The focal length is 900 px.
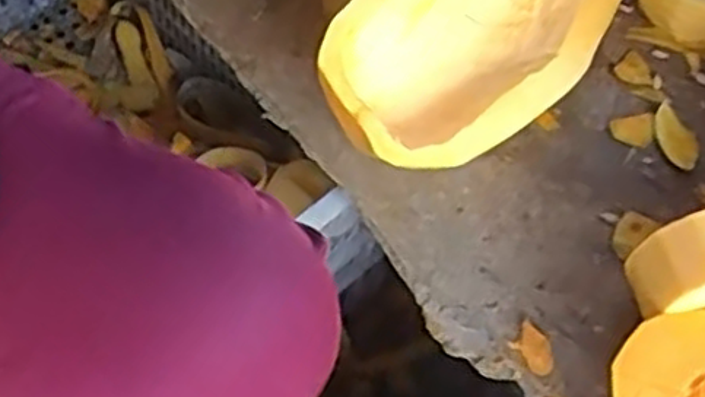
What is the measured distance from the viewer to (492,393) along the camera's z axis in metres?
0.822

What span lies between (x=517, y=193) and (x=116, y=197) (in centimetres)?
31.7

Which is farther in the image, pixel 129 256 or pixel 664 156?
pixel 664 156

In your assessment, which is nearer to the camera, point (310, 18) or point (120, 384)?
point (120, 384)

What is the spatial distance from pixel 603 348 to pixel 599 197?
106 mm

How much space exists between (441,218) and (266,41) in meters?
0.188

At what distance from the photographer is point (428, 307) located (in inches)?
22.85

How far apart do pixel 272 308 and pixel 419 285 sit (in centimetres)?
22.1

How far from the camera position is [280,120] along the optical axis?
2.097ft

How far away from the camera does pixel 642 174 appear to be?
639 mm

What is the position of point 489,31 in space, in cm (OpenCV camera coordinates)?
(9.7, -12.1, 65.6)

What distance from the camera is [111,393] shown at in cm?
38.9

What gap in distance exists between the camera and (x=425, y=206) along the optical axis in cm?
61.9

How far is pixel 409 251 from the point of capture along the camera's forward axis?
1.945ft

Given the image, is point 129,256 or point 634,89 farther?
point 634,89

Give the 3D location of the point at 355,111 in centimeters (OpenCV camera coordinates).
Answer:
(0.1, -5.5, 56.8)

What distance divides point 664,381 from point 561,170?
176 mm

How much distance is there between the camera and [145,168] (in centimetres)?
39.7

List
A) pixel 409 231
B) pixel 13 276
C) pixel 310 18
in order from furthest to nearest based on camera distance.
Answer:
pixel 310 18 > pixel 409 231 > pixel 13 276

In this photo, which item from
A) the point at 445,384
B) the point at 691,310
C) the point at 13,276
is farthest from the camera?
the point at 445,384

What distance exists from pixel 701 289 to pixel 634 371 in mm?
58

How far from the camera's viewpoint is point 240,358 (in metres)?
0.385

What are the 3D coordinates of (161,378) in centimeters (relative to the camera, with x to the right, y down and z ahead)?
(-8.3, 7.8, 38.7)
